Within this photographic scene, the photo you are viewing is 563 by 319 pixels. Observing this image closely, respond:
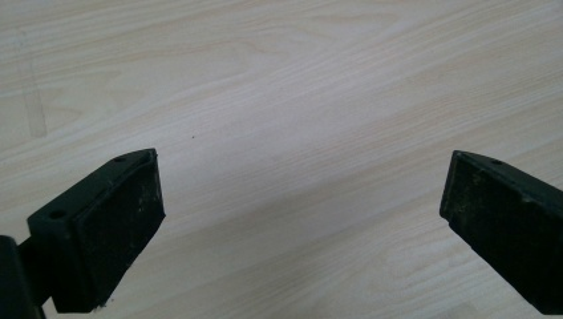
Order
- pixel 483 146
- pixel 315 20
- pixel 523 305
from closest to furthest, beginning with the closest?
pixel 523 305 < pixel 483 146 < pixel 315 20

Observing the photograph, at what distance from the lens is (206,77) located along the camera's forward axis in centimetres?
20.3

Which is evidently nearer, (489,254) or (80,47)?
(489,254)

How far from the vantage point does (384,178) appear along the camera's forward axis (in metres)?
0.188

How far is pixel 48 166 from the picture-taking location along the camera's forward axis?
0.183m

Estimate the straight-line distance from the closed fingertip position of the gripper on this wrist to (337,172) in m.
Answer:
0.081

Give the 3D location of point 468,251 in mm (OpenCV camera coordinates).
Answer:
(116, 58, 179)

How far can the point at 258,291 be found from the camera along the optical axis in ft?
0.550

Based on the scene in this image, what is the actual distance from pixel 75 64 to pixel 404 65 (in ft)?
0.778

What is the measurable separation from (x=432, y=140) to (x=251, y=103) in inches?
4.99

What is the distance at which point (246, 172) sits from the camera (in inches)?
7.30

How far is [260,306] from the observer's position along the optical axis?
0.166 metres

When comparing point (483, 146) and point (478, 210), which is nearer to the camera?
point (478, 210)

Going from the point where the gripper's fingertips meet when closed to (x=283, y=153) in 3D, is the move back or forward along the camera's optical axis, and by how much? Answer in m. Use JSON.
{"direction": "forward", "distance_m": 0.078}

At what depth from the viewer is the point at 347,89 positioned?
20.5 cm

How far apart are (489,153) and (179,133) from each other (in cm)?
21.1

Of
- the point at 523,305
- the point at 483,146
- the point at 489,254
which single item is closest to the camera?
the point at 489,254

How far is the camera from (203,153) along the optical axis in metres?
0.188

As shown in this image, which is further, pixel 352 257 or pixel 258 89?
pixel 258 89

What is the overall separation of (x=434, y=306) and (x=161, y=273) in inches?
6.41

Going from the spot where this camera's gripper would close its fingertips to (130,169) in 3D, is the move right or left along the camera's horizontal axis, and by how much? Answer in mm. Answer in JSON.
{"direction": "left", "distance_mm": 50}

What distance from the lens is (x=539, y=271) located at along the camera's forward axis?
2.60 inches

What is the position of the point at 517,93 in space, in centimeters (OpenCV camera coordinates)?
(17.4, -4.9, 21.1)

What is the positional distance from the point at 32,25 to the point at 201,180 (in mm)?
173

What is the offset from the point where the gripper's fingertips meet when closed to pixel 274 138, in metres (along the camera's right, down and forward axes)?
(-0.015, -0.016, 0.081)

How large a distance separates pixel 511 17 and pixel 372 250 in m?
0.222

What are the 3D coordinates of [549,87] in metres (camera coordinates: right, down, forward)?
(0.200, -0.054, 0.215)
